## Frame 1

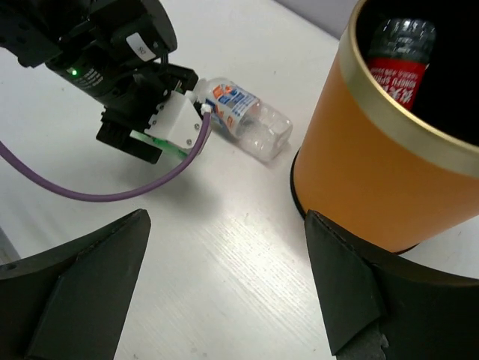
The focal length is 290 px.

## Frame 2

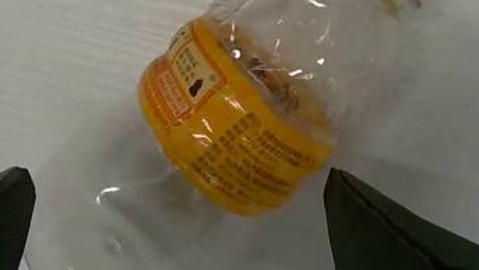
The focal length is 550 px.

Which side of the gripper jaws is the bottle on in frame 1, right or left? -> right
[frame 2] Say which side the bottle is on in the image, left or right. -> left
